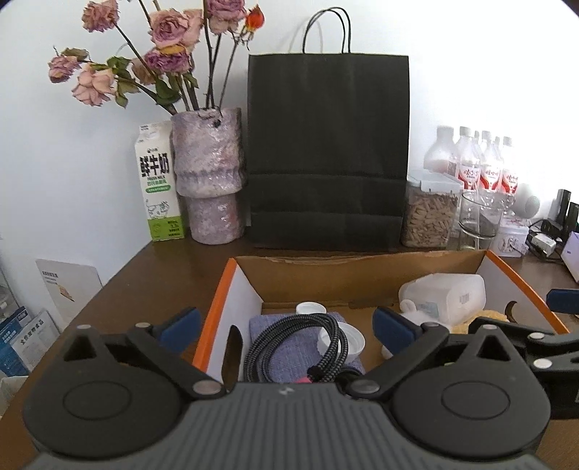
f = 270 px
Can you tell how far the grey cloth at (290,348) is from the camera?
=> 0.219 m
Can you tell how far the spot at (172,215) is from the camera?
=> 0.492 m
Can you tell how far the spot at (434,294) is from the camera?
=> 0.236 m
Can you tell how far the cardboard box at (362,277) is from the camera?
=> 0.304 m
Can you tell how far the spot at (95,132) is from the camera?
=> 0.518 m
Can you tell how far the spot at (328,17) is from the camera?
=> 0.373 m
